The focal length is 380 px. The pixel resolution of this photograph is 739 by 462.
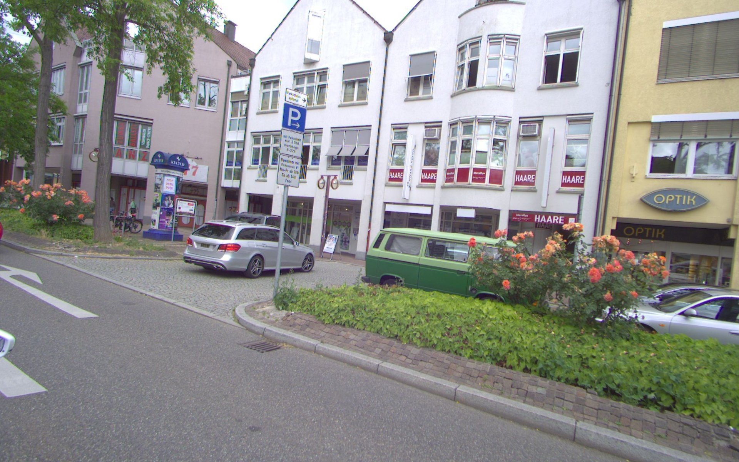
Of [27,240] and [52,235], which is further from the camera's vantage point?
[52,235]

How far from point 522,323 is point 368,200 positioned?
15283 millimetres

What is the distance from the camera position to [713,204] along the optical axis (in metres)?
13.1

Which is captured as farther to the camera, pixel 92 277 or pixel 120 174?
pixel 120 174

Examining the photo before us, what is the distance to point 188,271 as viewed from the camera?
10.5 m

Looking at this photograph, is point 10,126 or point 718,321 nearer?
point 718,321

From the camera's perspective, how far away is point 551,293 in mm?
5568

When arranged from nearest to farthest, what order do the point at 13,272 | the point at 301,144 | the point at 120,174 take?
1. the point at 301,144
2. the point at 13,272
3. the point at 120,174

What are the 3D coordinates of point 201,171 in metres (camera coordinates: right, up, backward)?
(-12.35, 4.86, -27.56)

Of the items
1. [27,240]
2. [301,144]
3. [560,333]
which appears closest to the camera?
[560,333]

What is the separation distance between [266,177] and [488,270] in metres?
22.8

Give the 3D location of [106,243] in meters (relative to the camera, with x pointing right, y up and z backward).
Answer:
(-8.71, -0.08, -12.48)

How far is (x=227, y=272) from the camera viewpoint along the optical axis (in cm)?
1133

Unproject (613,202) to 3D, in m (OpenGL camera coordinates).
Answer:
(9.24, 1.43, -14.47)

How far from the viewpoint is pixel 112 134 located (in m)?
12.5

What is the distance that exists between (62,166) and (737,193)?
37.7 meters

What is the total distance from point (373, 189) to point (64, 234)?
1277 centimetres

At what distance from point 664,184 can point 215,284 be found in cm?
1545

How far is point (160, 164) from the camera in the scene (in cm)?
1825

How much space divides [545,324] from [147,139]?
29.6 metres

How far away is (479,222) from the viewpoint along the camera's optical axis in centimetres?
2384

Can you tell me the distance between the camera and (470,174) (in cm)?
1697

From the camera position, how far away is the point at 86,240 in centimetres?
1322
